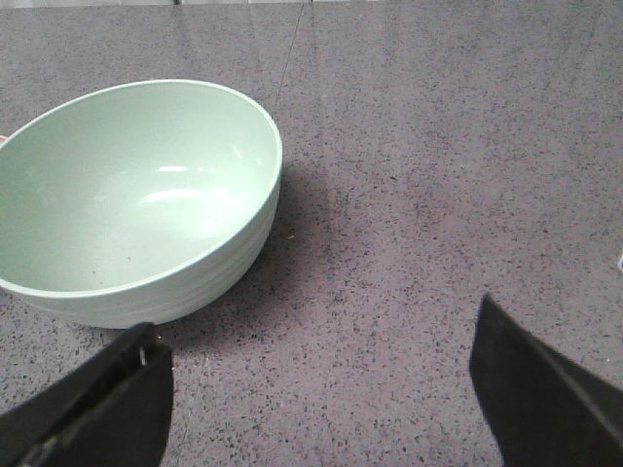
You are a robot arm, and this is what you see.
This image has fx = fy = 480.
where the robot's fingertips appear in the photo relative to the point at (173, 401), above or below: above
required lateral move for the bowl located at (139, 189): left
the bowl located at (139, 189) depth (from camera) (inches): 15.5
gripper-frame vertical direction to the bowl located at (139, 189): down
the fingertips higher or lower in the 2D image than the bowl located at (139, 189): lower
